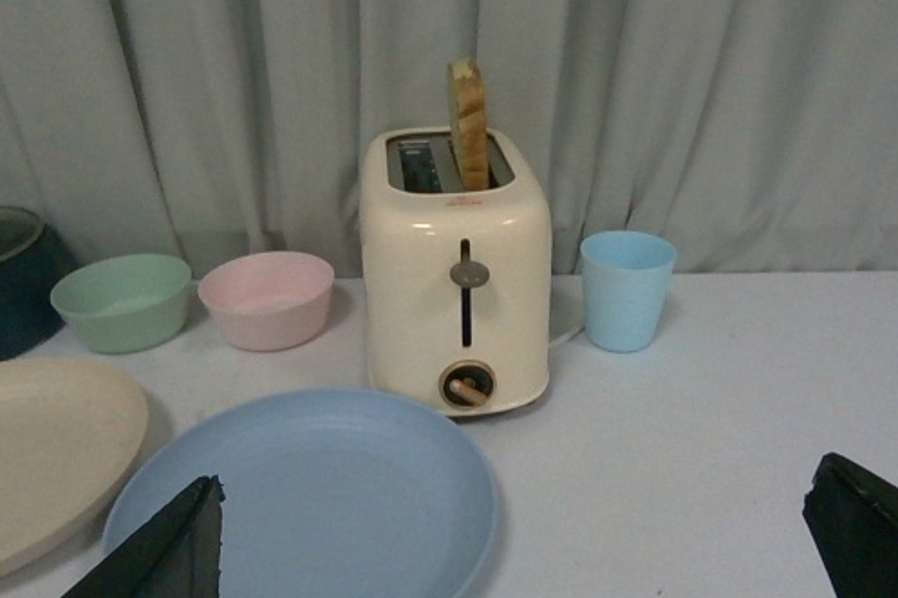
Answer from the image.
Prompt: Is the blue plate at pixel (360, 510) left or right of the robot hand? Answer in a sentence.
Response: Relative to my fingers, the blue plate at pixel (360, 510) is on my left.

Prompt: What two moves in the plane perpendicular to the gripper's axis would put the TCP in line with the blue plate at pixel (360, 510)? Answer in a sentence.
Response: To line the gripper up with the blue plate at pixel (360, 510) in its own frame, it should move 0.050 m to the left and 0.254 m down.

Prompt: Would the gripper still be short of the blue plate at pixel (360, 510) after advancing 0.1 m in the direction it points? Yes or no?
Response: Yes

